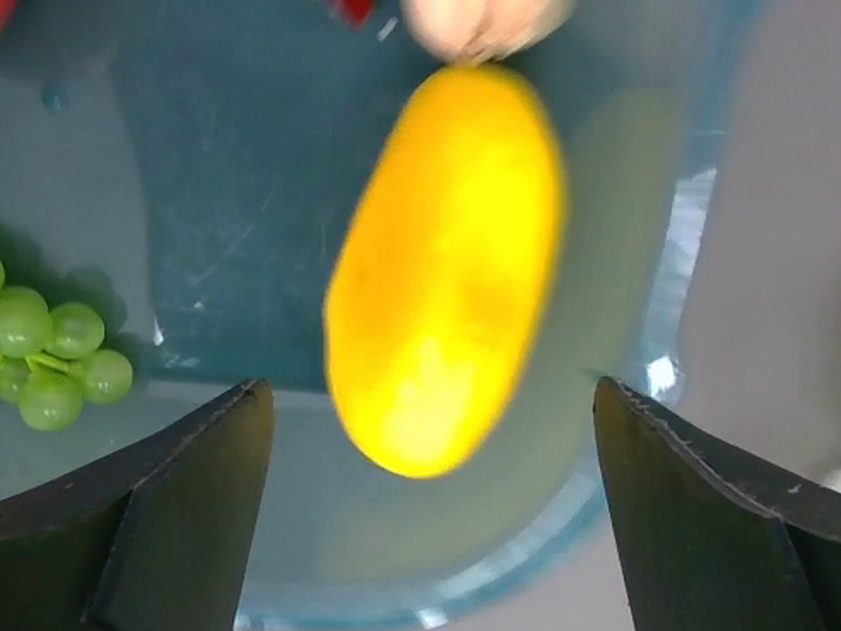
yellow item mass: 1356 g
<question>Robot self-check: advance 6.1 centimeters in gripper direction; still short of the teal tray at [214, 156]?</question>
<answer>Yes.</answer>
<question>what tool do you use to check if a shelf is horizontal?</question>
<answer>A spirit level</answer>
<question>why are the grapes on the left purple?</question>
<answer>They aren't purple, the grapes on the left are green.</answer>
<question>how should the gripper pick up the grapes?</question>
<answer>Close gently with low force, since the grapes could get squashed or pulled off the stem.</answer>
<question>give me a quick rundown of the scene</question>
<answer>A dark two-fingered gripper is over a bluish translucent container. Inside are a long yellow fruit-like item, some green grapes, a pale bulb-shaped item and a bit of something red. The container sits on a plain greyish surface.</answer>
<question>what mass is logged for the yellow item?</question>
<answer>The yellow item's logged mass is 1356 g.</answer>
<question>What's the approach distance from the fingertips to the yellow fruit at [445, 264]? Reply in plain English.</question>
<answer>In the gripper's forward direction, the gap from the tips to the yellow fruit at [445, 264] measures 4 centimeters.</answer>
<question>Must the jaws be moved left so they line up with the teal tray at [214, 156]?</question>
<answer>Yes.</answer>
